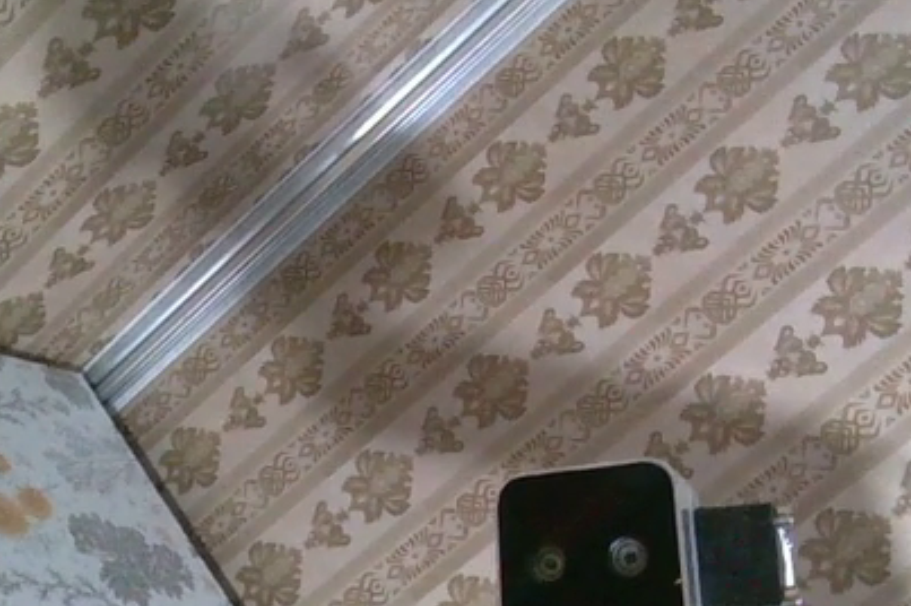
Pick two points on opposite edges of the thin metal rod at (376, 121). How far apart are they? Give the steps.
Physical size: about 5.6 cm
Opposite edges: (361, 105), (402, 150)
Size in the image = sqrt((402 - 361)^2 + (150 - 105)^2) = 61 px
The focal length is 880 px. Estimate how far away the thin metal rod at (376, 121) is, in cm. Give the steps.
Depth = focal length * physical size / size in the image = 880 * 5.6 / 61 = 80.8 cm
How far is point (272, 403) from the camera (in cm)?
84.6
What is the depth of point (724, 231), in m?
0.738
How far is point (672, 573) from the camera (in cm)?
18.4
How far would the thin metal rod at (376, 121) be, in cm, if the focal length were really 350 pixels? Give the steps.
Depth = focal length * physical size / size in the image = 350 * 5.6 / 61 = 32.1 cm
